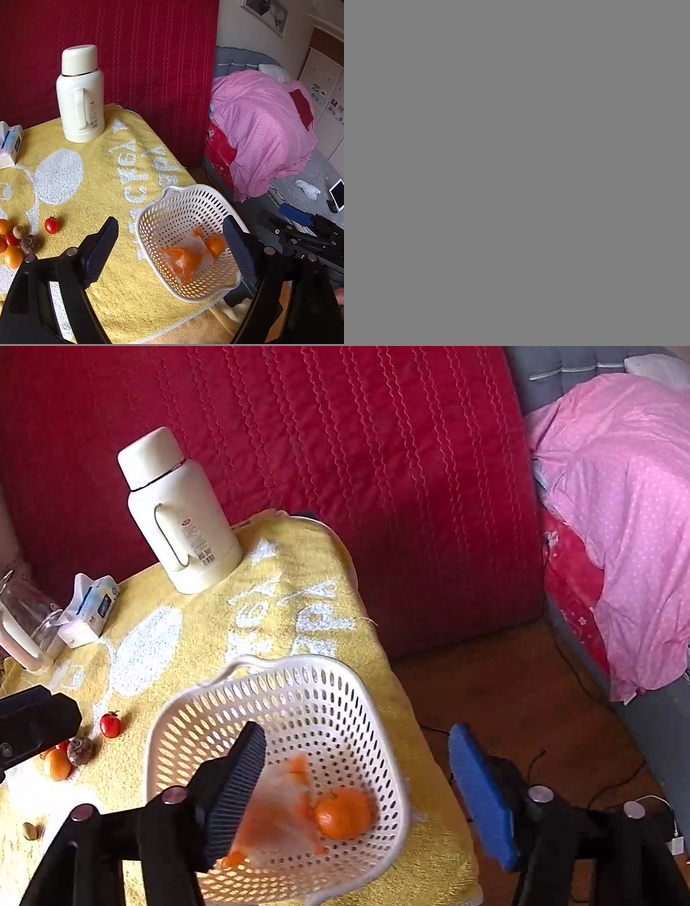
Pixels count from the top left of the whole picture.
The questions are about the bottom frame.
The range offset of the point at <447, 531> beyond the point at <482, 758> is 35.0 inches.
The image puts the white basket at <358, 688> at a depth of 8.8 inches.
Depth-wise, of the point at <455, 558> and the point at <320, 559>, the nearer is the point at <320, 559>.
Ranking the point at <136, 445> and the point at <553, 581> by depth, the farther comes out as the point at <553, 581>.
Relative to the camera, the point at <354, 650> sits at a depth of 13.4 inches.
